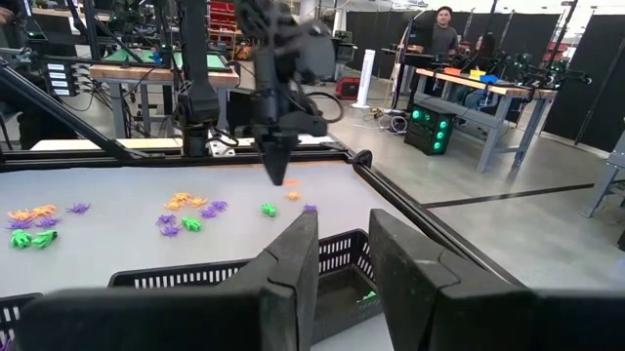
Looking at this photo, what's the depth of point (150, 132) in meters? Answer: 2.13 m
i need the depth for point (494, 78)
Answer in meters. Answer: 3.09 m
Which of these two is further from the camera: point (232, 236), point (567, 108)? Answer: Point (567, 108)
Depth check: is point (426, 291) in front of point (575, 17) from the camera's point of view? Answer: Yes
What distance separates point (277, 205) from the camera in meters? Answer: 0.59 m
